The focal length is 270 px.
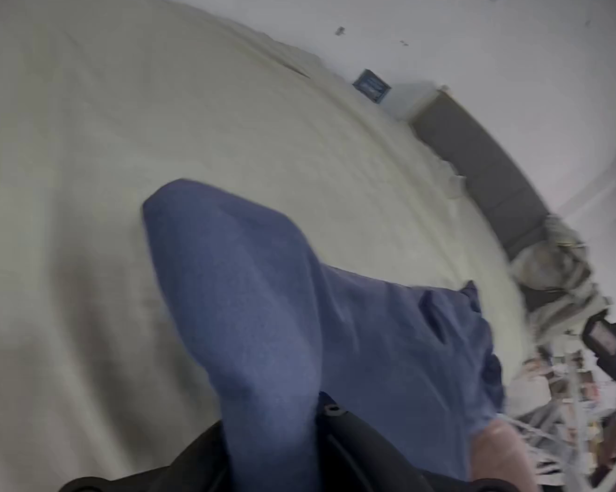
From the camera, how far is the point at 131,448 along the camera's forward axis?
70 millimetres

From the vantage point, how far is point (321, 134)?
353mm

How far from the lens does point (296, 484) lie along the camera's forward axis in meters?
0.056

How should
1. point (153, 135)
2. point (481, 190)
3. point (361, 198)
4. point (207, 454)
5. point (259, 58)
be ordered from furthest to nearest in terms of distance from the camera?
point (481, 190) > point (259, 58) > point (361, 198) > point (153, 135) > point (207, 454)

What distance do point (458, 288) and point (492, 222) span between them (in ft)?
2.292

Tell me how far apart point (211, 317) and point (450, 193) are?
831 millimetres

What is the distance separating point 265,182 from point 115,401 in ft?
0.611

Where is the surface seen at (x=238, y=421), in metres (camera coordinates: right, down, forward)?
(-0.020, 0.050, 0.063)

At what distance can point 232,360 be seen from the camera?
7.0 cm

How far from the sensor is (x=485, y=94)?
4.025 ft

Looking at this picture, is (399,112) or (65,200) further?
(399,112)

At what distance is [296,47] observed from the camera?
0.849 metres

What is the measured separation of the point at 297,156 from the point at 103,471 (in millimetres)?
295

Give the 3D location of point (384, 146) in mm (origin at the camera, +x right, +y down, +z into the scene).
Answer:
(161, -212, 526)

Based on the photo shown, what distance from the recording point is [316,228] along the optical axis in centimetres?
22.7

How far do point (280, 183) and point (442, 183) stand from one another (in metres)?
0.674

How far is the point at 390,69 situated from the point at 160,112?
4.064ft

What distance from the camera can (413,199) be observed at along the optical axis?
0.453 metres

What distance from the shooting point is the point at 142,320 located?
10.4cm

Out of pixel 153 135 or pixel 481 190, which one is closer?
pixel 153 135

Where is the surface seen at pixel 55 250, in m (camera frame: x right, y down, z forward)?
(-0.123, -0.002, 0.090)

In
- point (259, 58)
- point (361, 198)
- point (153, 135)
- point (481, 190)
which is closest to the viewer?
point (153, 135)

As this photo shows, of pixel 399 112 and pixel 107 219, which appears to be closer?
pixel 107 219
